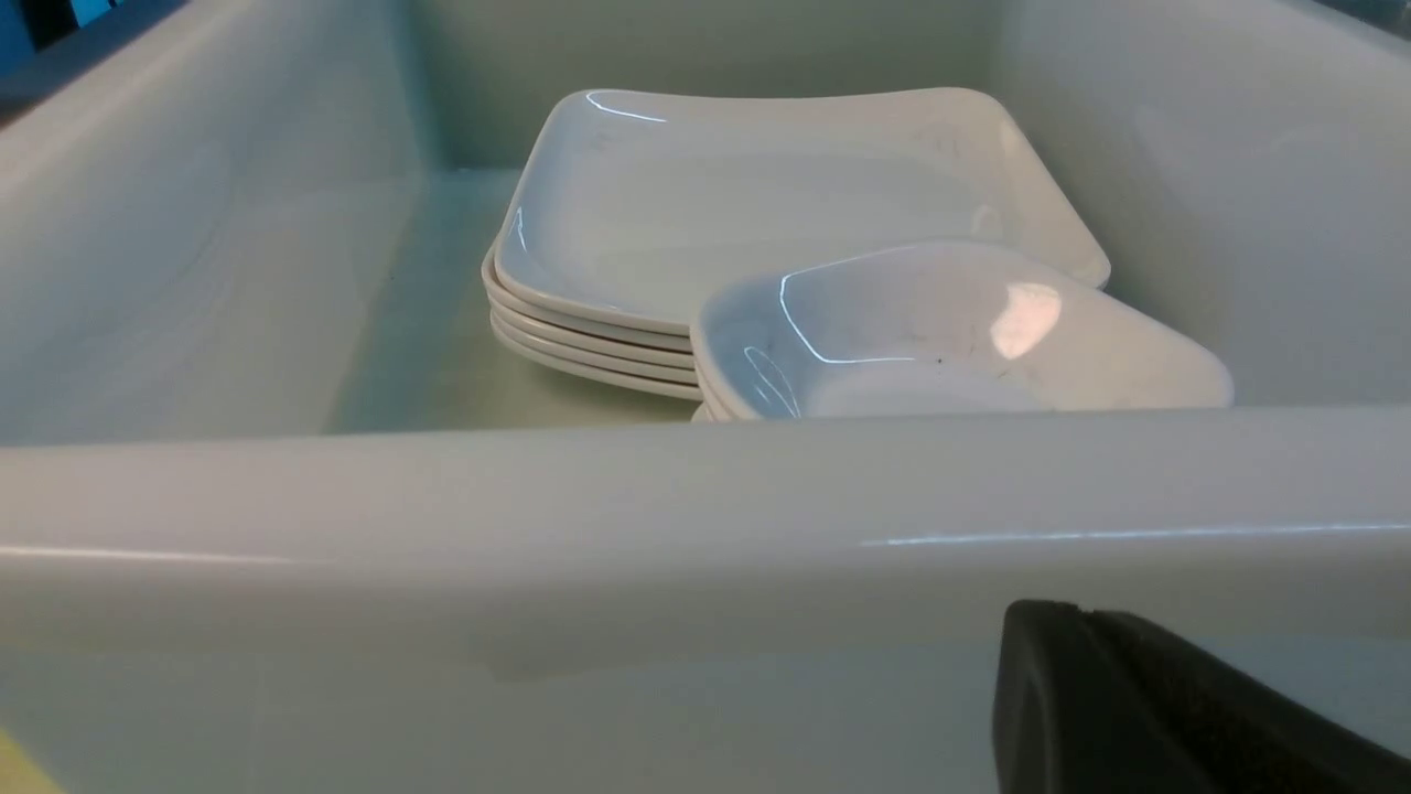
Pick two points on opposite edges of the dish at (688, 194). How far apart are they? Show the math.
Actual size: about 23.9 cm
Edge pixels: (508, 213), (1072, 210)
Apparent size = sqrt((1072 - 508)^2 + (213 - 210)^2) = 564 px
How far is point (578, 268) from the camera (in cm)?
41.0
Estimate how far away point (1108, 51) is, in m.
0.457
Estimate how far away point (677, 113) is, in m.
0.522
